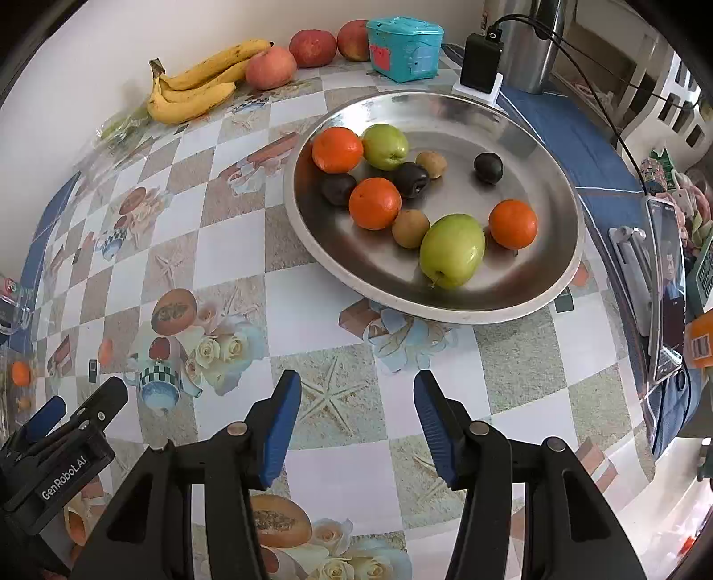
From the camera, how far is the tray at pixel column 556, row 285? I need it in inches. Tell me briefly.
Answer: I'd estimate 5.3 in.
From the camera, how far is the spot at pixel column 430, row 388? I need it in inches. Tell me briefly.
Answer: I'd estimate 3.6 in.
From the camera, how far is the spot at pixel column 420, row 531? I need it in inches. Tell me briefly.
Answer: I'd estimate 4.9 in.
From the camera, how far is the spot at pixel column 175, row 403? I need it in inches. Tell me briefly.
Answer: I'd estimate 6.4 in.
From the camera, how far is the spot at pixel column 362, row 354? I need it in inches. Tell me briefly.
Answer: I'd estimate 6.5 in.
From the camera, how far is the spot at pixel column 310, row 186? I need it in inches. Tell me briefly.
Answer: I'd estimate 7.4 in.
Which sits further from the lens, the spot at pixel column 323, row 198 or the spot at pixel column 283, row 362? Tell me briefly.
Answer: I think the spot at pixel column 323, row 198.
Length of the straight line joining the spot at pixel column 283, row 362 and the tray at pixel column 556, row 285? I need it in inches. Tell me briefly.
Answer: My estimate is 7.0 in.
